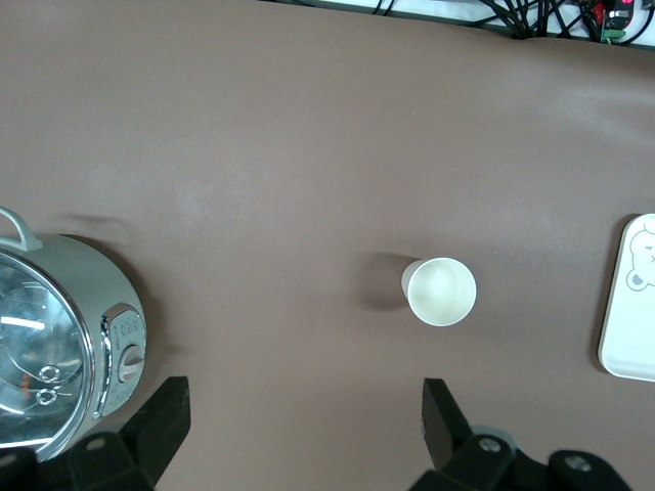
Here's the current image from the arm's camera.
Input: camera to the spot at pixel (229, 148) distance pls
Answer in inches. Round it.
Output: 20in or so.
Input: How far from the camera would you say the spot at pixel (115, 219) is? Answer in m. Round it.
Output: Estimated at 0.51m.
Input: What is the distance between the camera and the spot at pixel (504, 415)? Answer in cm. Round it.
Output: It's 54cm away.
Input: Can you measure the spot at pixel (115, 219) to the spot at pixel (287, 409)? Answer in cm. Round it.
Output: 33cm or so.
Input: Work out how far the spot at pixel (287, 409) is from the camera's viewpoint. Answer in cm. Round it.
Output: Somewhere near 53cm.
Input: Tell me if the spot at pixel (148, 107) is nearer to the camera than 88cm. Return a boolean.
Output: true
